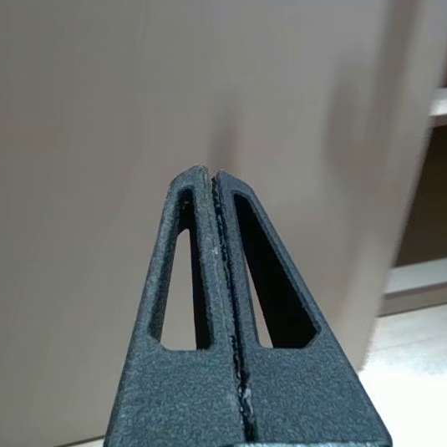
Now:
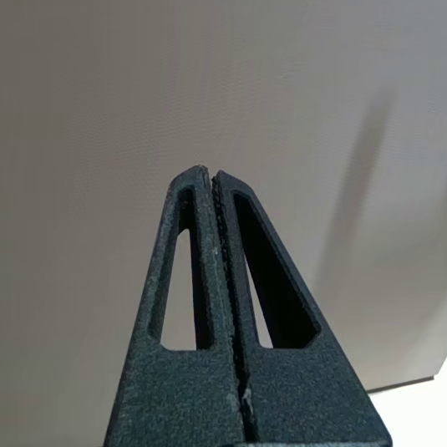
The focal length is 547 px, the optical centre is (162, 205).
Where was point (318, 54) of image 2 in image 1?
[149, 66]
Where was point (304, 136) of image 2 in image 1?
[155, 145]
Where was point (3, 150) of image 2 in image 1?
out of view
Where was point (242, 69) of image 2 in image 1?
[74, 84]
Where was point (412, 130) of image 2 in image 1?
[268, 134]
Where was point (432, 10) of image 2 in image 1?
[257, 17]
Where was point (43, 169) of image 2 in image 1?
out of view
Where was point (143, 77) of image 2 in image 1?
out of view
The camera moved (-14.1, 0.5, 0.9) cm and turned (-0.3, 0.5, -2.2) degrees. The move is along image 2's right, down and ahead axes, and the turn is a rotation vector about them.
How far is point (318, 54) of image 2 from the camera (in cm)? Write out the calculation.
Same point in image 1: (149, 66)
Lens distortion: small
With the camera's turn undone = (149, 66) rotated by (0.3, -0.5, 2.2) degrees = (150, 62)
Disparity in x = 150 − 318 = -168 px
Pixels from centre = 150 − 162 = -12 px
Depth = (focal length × move right − pixels from centre × move ahead) / disparity = (547 × (-14.1) − (-12) × 0.9) / (-168) = (-7712.7 − (-10.8)) / (-168) = -7701.9 / (-168) = 45.8 cm
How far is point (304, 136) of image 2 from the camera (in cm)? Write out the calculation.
Same point in image 1: (155, 145)
Lens distortion: small
With the camera's turn undone = (155, 145) rotated by (0.3, -0.5, 2.2) degrees = (153, 142)
Disparity in x = 153 − 304 = -151 px
Pixels from centre = 153 − 162 = -9 px
Depth = (focal length × move right − pixels from centre × move ahead) / disparity = (547 × (-14.1) − (-9) × 0.9) / (-151) = (-7712.7 − (-8.1)) / (-151) = -7704.6 / (-151) = 51.0 cm
